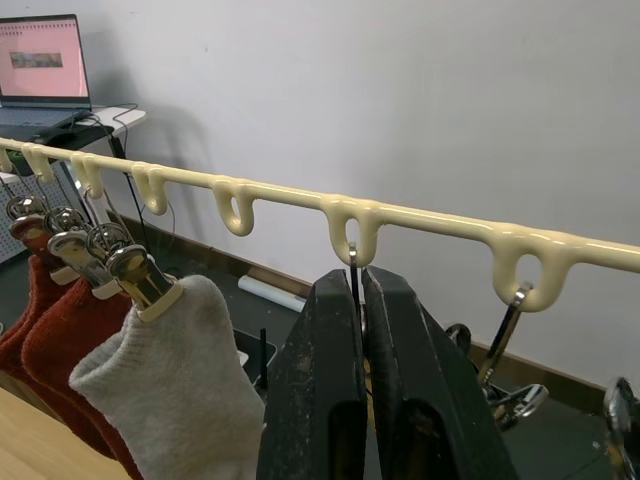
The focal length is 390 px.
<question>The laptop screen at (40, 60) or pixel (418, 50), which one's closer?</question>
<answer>pixel (418, 50)</answer>
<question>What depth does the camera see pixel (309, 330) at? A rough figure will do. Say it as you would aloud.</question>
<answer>seventy-three millimetres</answer>
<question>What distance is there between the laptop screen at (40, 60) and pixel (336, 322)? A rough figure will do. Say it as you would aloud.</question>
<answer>one thousand two hundred seventy-eight millimetres</answer>
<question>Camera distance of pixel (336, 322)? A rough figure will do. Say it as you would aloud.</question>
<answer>seventy-three millimetres</answer>
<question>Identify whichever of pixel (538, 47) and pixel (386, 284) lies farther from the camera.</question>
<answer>pixel (538, 47)</answer>
